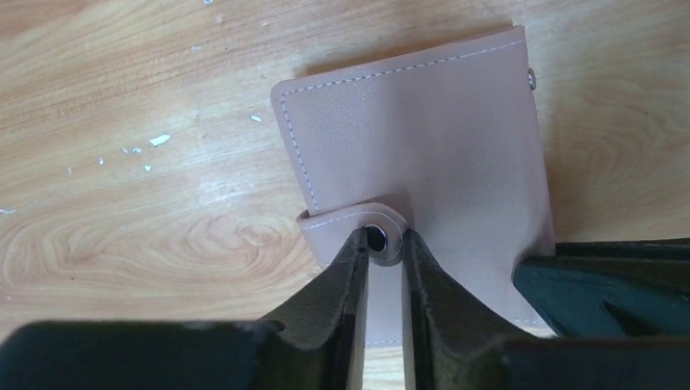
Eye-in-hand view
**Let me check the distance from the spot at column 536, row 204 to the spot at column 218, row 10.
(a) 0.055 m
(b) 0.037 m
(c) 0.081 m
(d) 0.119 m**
d

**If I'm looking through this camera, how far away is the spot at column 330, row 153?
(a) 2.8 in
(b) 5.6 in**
b

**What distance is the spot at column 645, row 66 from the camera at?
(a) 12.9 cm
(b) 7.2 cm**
a

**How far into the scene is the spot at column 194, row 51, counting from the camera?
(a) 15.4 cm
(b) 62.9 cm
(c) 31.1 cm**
a

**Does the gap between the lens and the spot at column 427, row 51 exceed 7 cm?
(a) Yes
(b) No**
a

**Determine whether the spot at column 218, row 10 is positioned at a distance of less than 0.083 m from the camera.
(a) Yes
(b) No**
b

